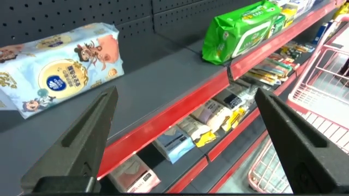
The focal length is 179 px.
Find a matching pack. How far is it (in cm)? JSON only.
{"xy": [60, 69], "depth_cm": 32.1}
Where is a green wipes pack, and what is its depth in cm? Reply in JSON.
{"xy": [243, 30], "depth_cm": 38.0}
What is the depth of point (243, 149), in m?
1.193
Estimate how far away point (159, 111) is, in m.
0.338
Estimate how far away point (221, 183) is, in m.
1.034
